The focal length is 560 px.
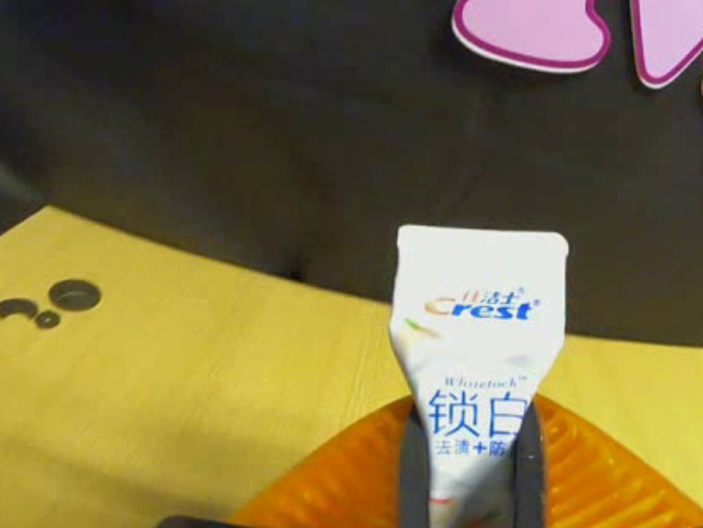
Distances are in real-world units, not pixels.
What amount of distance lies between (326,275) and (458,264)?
422 mm

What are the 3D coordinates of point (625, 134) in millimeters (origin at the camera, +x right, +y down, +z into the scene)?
(211, -110, 372)

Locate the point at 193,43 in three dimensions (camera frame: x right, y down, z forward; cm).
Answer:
(-13.4, -18.7, 39.0)

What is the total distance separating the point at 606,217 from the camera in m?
0.43

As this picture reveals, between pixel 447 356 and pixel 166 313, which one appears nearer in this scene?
pixel 447 356

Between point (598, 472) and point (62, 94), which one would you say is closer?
point (598, 472)

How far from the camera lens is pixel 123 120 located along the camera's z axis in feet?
1.53

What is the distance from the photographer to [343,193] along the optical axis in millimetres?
475

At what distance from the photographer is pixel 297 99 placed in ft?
1.35

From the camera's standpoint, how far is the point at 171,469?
1.166 feet

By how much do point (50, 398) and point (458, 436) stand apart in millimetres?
376

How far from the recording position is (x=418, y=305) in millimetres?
138

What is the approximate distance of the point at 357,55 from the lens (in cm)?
37.2

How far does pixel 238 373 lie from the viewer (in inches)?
17.86

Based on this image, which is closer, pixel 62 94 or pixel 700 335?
pixel 62 94

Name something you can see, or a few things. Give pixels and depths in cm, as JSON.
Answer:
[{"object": "wooden desktop", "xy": [104, 405], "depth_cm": 38.9}, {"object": "white toothpaste tube", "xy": [478, 356], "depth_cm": 12.9}]

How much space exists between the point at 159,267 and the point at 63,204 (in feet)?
0.52
